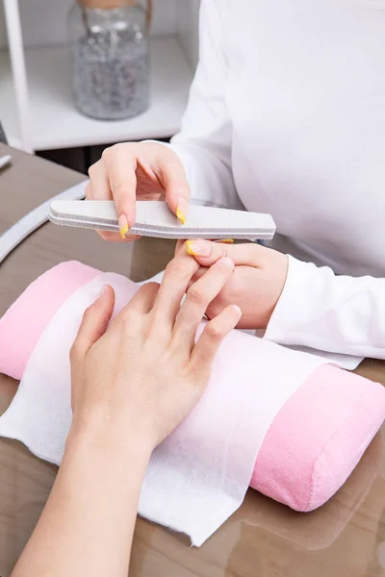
(1) what is distance of the spot at [301, 223] to the camera
Solution: I'd say 101.2 cm.
(2) Quick check: how far is the spot at [195, 433] from the nail file located at [165, 219]?
Solution: Close to 17.1 cm.
(3) What's the z-distance of the nail file located at [165, 219] from the camera?
Solution: It's roughly 84.6 cm from the lens.
(4) I want to know how far the spot at [88, 432] is from the camera.
Solution: Depth: 75.7 cm.
(5) The spot at [301, 223] from the spot at [223, 448], distance?
Solution: Just about 30.6 cm.
(6) What's the depth of the spot at [195, 433] in this frame?
Solution: 77.7 cm, roughly.
